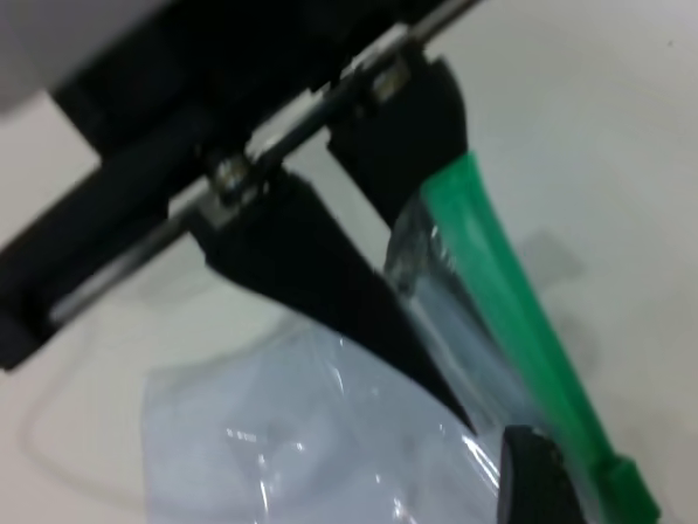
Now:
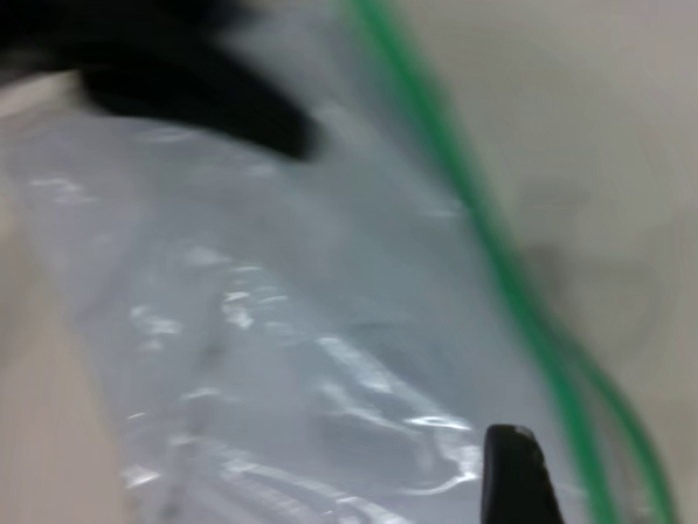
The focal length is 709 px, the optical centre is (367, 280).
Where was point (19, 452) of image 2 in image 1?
out of view
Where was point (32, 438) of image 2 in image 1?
out of view
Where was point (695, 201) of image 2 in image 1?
out of view
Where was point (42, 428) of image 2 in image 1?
out of view
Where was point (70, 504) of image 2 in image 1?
out of view
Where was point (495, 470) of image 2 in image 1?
on the gripper
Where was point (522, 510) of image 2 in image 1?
on the gripper
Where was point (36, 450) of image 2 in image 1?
out of view
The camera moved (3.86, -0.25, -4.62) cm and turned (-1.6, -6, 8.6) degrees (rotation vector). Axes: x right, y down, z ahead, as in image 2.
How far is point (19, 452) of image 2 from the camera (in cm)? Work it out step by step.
Match in image 1: out of view, so can't triangulate
Estimated depth ≈ 38.7 cm
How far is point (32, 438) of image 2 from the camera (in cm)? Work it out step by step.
Match in image 1: out of view, so can't triangulate
Estimated depth ≈ 38.8 cm
